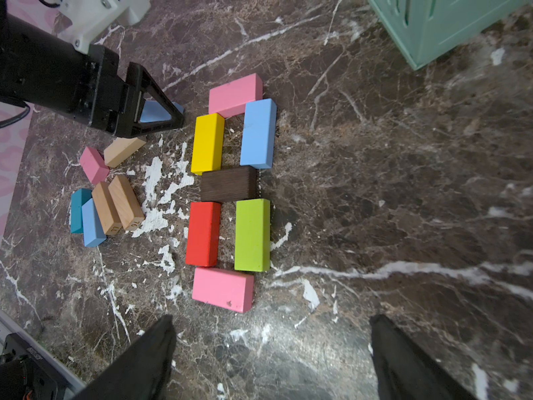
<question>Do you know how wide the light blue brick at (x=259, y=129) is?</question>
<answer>1.2 inches, roughly.</answer>
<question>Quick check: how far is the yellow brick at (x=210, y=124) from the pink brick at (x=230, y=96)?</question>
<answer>Somewhere around 1.4 inches.</answer>
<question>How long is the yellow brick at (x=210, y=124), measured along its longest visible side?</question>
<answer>About 2.4 inches.</answer>
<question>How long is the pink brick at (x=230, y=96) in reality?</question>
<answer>It comes to about 2.5 inches.</answer>
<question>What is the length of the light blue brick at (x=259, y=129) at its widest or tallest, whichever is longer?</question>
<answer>It measures roughly 2.5 inches.</answer>
